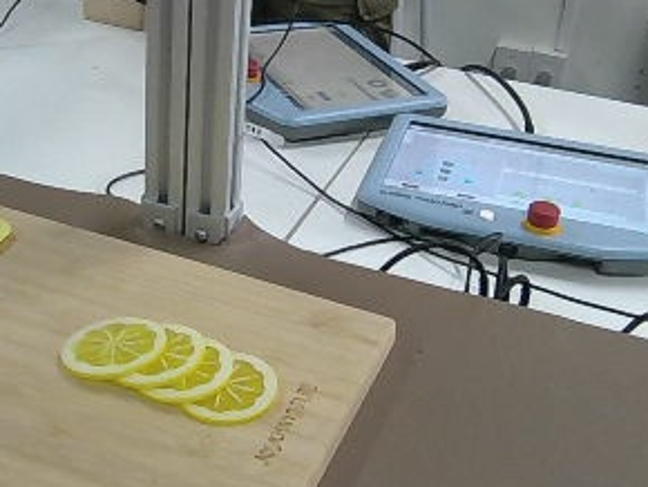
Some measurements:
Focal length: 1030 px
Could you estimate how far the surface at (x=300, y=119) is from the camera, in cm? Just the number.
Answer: 110.7
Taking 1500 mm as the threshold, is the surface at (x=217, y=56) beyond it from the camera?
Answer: nope
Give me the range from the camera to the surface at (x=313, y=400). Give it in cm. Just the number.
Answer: 57.1
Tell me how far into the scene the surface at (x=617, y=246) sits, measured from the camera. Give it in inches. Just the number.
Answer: 36.5
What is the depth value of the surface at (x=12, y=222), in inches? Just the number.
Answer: 27.5
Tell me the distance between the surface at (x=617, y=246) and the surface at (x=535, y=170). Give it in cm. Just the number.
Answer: 15.4
